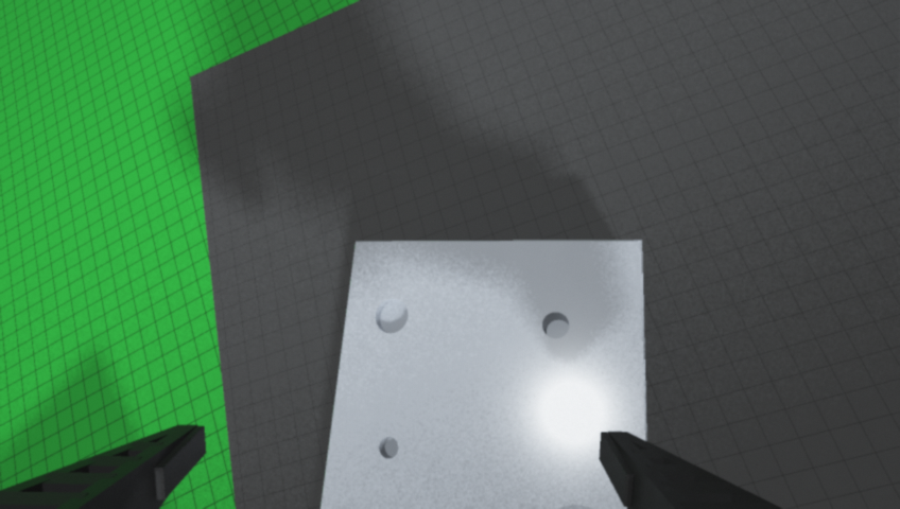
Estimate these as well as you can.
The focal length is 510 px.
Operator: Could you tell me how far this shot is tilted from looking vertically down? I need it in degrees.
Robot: 22
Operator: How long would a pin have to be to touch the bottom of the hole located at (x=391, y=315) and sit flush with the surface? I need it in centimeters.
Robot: 0.4
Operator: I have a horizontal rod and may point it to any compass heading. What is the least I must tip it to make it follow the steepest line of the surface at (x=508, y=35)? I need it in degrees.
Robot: 0
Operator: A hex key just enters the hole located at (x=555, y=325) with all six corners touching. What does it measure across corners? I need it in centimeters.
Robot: 0.8
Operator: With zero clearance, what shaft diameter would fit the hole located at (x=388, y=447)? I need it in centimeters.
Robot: 0.6
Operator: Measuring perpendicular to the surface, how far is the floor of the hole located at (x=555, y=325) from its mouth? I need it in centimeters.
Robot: 1.6
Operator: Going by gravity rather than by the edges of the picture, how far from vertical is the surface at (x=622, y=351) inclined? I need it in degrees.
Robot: 90
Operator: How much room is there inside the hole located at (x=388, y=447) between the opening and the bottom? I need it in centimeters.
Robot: 0.5
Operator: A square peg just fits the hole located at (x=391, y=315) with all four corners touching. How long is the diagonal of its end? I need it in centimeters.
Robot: 1.1
